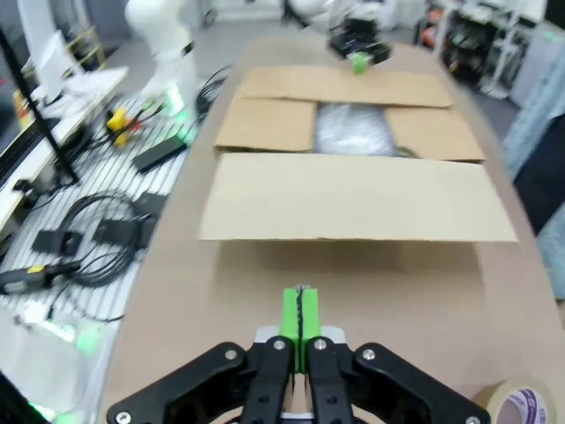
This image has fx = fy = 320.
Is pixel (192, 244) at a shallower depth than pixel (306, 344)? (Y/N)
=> N
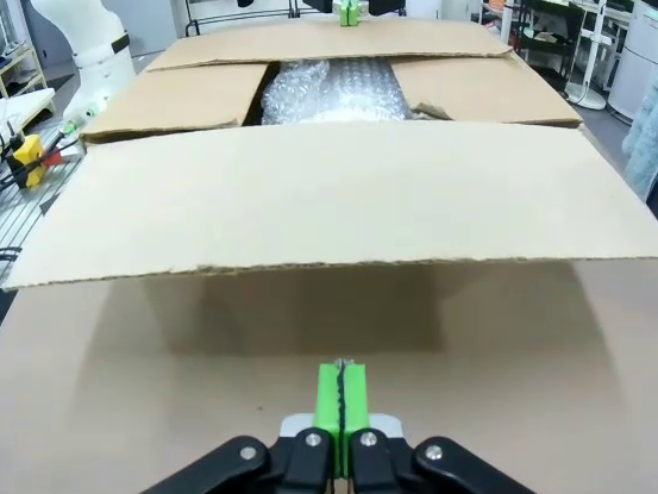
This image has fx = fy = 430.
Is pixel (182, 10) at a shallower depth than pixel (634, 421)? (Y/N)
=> N
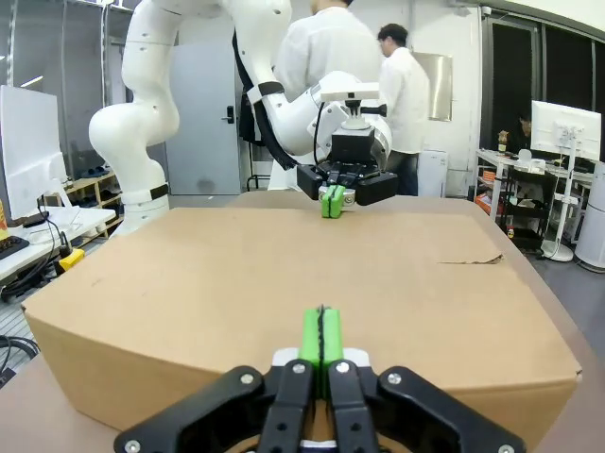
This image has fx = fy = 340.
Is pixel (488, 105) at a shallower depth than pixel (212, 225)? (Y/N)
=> N
